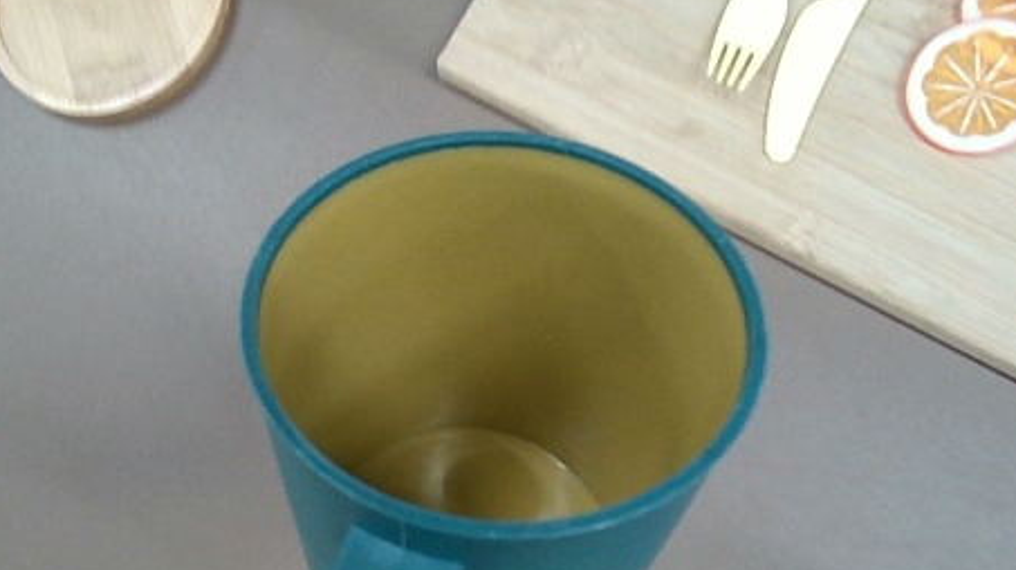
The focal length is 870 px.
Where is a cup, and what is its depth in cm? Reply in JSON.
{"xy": [505, 342], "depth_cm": 19.3}
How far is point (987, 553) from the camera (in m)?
0.38
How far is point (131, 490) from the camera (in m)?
0.44
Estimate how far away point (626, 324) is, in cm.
17.6
